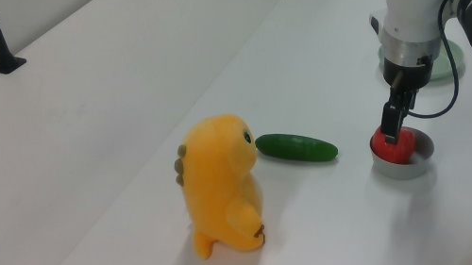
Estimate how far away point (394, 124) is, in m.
0.906
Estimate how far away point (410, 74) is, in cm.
86.9
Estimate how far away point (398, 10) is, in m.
0.790
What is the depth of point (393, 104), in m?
0.897
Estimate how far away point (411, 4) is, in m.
0.771
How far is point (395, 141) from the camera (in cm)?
96.7
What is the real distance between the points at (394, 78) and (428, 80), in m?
0.055
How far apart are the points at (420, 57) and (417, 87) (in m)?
0.068
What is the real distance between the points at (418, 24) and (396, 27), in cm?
3.4
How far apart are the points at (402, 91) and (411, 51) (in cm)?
8.6
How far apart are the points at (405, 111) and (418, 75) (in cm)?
7.6
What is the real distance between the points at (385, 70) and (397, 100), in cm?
5.1
